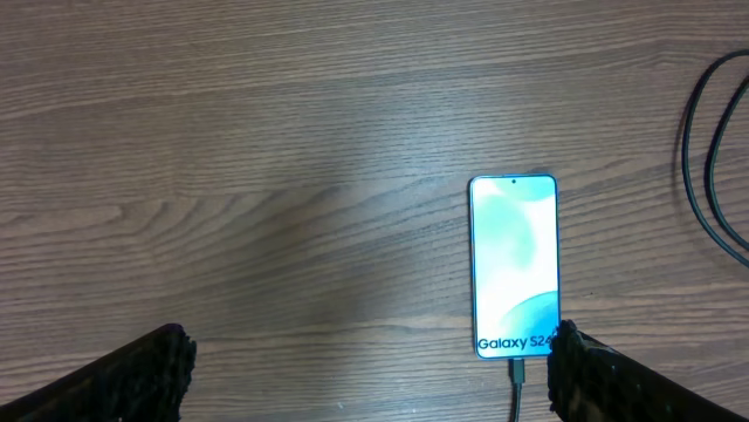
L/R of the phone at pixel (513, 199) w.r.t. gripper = right
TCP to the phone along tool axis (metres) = 0.226
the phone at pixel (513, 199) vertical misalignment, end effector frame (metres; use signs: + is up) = -0.062
